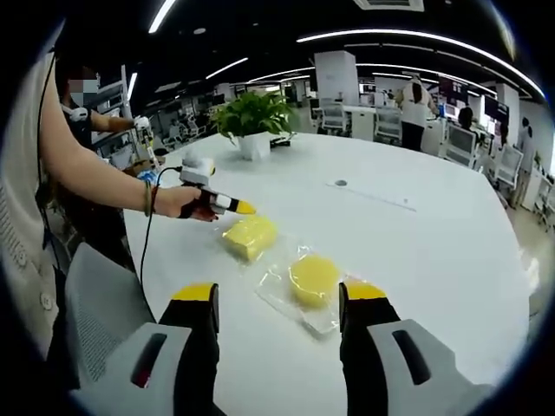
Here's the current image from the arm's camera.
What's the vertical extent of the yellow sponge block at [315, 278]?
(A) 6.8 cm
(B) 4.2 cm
B
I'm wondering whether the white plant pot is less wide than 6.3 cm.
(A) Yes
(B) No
B
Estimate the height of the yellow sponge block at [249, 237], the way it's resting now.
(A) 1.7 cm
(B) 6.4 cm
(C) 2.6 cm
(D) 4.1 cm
D
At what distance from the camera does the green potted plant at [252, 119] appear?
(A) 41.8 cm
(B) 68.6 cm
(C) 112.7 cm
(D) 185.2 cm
B
